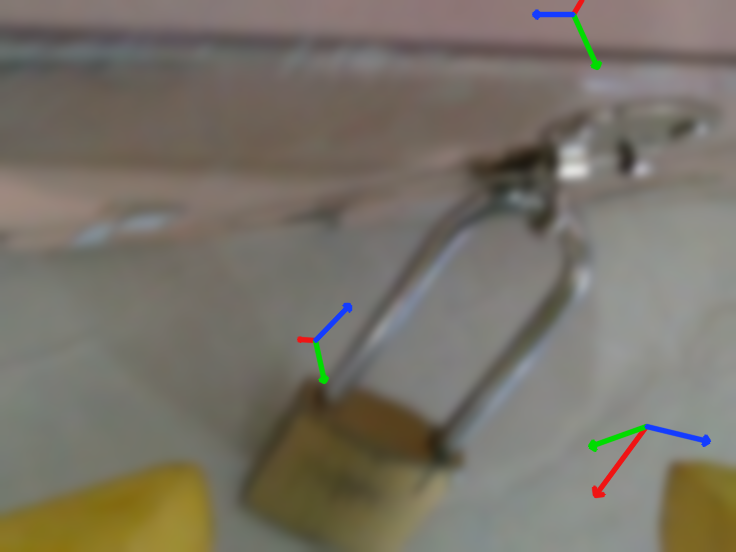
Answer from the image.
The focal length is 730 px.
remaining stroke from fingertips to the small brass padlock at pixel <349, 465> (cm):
2.0
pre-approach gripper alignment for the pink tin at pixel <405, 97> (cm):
0.3 left, 5.4 up
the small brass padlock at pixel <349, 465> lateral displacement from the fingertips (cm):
1.3 left
